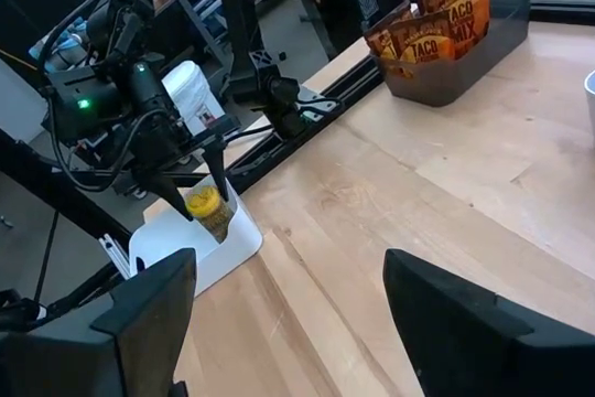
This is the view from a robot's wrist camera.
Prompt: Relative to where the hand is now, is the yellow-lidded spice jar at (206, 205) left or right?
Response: left

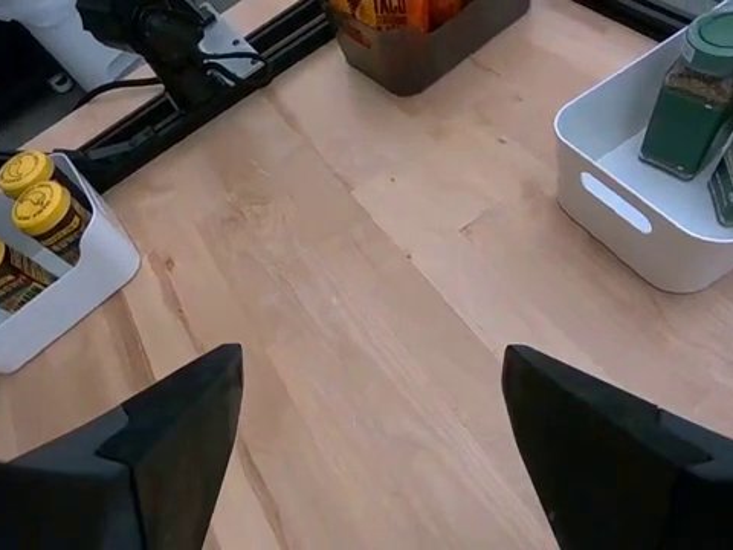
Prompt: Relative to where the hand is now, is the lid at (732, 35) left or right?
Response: right

